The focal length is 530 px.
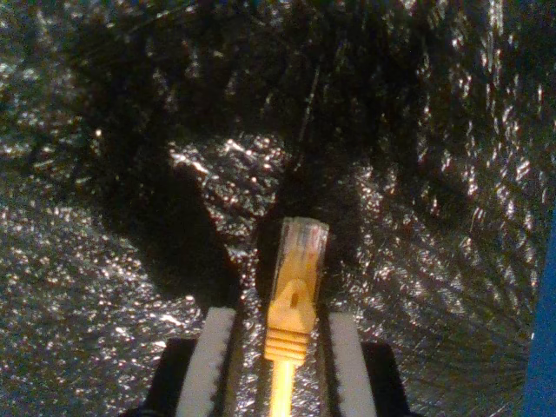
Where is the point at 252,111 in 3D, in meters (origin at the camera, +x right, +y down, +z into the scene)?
(-0.007, -0.022, 0.121)

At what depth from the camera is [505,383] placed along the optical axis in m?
0.20

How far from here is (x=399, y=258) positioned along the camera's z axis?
15.4 cm

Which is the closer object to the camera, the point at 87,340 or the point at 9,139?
the point at 9,139

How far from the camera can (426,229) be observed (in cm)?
15.0

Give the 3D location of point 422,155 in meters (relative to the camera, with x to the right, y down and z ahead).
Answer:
(0.036, -0.013, 0.137)

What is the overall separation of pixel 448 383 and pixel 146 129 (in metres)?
0.14

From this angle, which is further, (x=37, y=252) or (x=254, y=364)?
(x=254, y=364)

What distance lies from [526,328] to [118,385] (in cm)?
13.6

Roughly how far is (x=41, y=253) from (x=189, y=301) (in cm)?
4.0

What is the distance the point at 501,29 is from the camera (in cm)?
12.4

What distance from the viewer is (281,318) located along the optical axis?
132 millimetres

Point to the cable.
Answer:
(291, 300)

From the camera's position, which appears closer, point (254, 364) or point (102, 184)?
point (102, 184)

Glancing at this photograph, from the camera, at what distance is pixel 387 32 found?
0.387 feet

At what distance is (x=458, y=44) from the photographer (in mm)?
123

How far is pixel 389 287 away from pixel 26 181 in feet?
0.34

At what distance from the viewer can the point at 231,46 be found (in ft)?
0.37
